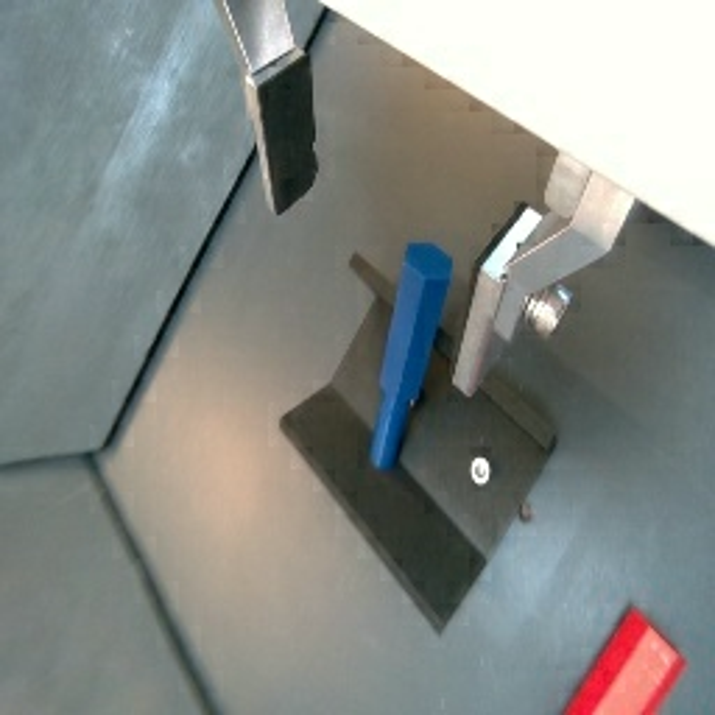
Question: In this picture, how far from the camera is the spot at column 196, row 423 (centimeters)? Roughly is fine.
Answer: Around 33 centimeters

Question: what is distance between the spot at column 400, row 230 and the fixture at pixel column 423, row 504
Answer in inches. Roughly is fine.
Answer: Around 5 inches

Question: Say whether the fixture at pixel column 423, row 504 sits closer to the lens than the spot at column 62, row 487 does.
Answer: Yep

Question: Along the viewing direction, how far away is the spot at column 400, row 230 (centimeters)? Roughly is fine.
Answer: Around 28 centimeters

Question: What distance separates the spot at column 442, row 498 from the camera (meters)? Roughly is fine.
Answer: Around 0.24 meters

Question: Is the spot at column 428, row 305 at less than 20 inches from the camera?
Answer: Yep

